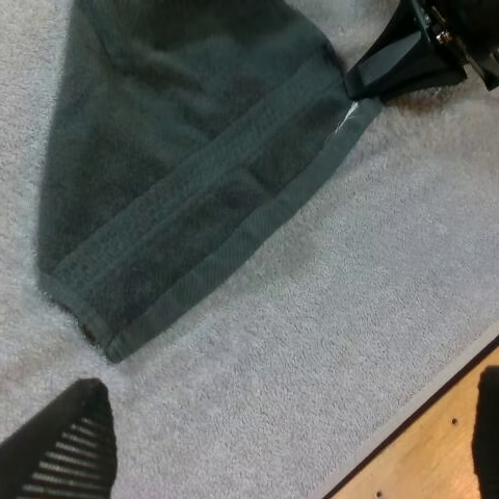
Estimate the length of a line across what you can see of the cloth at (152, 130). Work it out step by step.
Physical span ≈ 17.7 cm
Opposite edges: (69, 44), (260, 242)
Span in the image = √((260 − 69)² + (242 − 44)²) = 275 px
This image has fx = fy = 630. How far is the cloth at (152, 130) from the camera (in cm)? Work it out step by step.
Distance = focal length × physical span / span in the image = 630 × 17.7 / 275 = 40.5 cm
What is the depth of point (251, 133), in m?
0.42
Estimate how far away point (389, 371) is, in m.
0.38
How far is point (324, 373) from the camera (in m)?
0.37
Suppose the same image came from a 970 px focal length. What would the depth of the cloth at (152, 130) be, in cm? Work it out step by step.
Distance = focal length × physical span / span in the image = 970 × 17.7 / 275 = 62.4 cm
